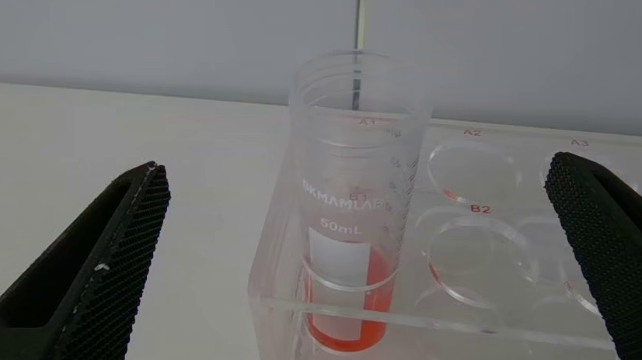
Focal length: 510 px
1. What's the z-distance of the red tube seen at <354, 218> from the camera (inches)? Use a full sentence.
The depth of the red tube seen at <354, 218> is 4.6 in.
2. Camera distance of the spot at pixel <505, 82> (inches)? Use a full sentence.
From the lens, the spot at pixel <505, 82> is about 11.2 in away.
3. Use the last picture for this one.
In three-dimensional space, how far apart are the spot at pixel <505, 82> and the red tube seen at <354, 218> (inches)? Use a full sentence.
Measured in 3D, the distance from the spot at pixel <505, 82> to the red tube seen at <354, 218> is 8.0 in.
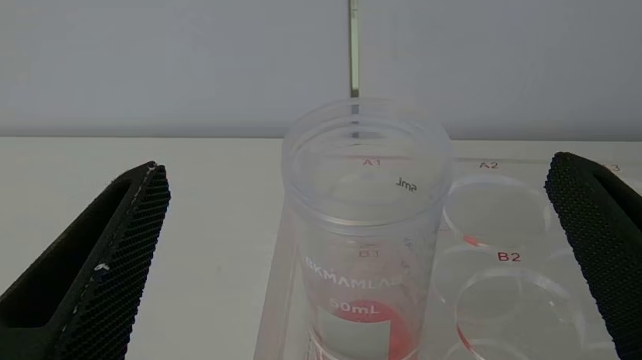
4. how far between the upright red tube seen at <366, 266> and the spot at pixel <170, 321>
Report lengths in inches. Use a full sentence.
A straight line from the upright red tube seen at <366, 266> to the spot at pixel <170, 321> would be 5.5 in long.
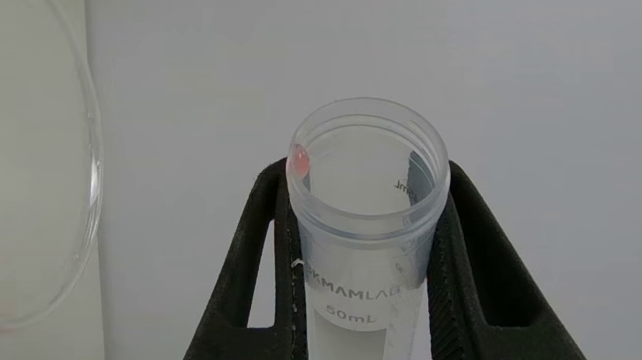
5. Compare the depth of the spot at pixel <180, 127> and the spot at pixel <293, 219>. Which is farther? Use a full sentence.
When the spot at pixel <180, 127> and the spot at pixel <293, 219> are compared by camera distance, the farther is the spot at pixel <180, 127>.
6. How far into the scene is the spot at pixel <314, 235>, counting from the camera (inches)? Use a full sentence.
The spot at pixel <314, 235> sits 5.6 in from the camera.
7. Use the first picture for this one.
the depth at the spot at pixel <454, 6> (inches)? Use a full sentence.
The distance between the lens and the spot at pixel <454, 6> is 10.2 in.
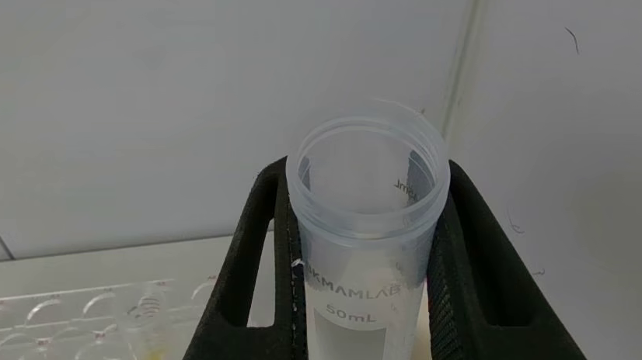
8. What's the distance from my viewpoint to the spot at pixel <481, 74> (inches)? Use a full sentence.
Measured from the camera, the spot at pixel <481, 74> is 15.2 in away.
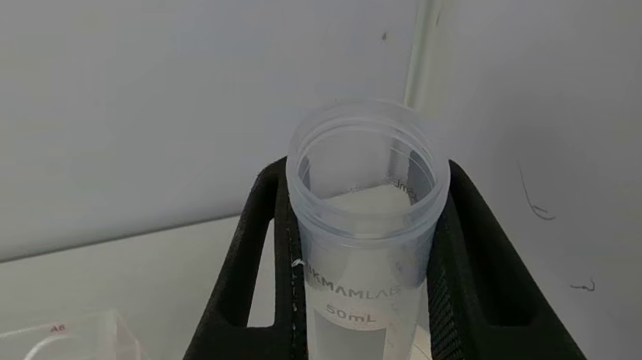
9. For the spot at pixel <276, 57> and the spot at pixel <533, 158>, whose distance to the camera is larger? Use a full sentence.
Of the pair the spot at pixel <276, 57> and the spot at pixel <533, 158>, the one farther out is the spot at pixel <276, 57>.
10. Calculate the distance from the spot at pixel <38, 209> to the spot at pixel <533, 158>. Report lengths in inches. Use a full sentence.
Going straight from the spot at pixel <38, 209> to the spot at pixel <533, 158> covers 11.3 in.
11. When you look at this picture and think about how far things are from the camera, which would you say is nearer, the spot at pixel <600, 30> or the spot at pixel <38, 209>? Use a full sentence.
Between the spot at pixel <38, 209> and the spot at pixel <600, 30>, the nearer to the camera turns out to be the spot at pixel <600, 30>.
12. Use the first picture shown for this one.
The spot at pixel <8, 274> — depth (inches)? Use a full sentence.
From the look of it, the spot at pixel <8, 274> is 8.7 in from the camera.
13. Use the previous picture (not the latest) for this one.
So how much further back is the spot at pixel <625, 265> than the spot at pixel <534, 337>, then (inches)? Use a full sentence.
From the camera, the spot at pixel <625, 265> is more distant than the spot at pixel <534, 337> by 6.4 in.
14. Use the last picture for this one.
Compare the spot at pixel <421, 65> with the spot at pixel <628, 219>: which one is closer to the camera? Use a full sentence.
From the camera's viewpoint, the closer of the spot at pixel <421, 65> and the spot at pixel <628, 219> is the spot at pixel <628, 219>.
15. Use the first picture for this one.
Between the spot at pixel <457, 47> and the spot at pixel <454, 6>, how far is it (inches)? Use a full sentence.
The actual distance between the spot at pixel <454, 6> and the spot at pixel <457, 47> is close to 0.9 in.
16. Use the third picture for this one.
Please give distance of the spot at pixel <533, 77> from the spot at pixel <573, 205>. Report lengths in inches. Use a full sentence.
The 3D distance between the spot at pixel <533, 77> and the spot at pixel <573, 205> comes to 3.9 in.
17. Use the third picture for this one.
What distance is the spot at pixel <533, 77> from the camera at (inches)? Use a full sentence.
The spot at pixel <533, 77> has a depth from the camera of 14.5 in.
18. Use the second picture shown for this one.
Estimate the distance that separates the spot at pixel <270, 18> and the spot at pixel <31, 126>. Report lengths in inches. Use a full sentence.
The vector from the spot at pixel <270, 18> to the spot at pixel <31, 126> has a length of 6.8 in.
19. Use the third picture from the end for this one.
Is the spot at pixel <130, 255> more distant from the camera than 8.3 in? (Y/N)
Y
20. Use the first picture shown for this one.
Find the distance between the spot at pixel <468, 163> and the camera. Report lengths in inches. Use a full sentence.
The camera sees the spot at pixel <468, 163> at a depth of 9.7 in.
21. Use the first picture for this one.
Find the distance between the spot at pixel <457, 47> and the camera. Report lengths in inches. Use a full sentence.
The z-distance from the camera to the spot at pixel <457, 47> is 10.8 in.
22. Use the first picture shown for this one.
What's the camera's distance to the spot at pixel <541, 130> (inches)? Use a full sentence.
Seen from the camera, the spot at pixel <541, 130> lies at a depth of 11.6 in.
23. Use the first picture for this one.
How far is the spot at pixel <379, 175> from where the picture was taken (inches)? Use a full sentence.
The depth of the spot at pixel <379, 175> is 4.3 in.
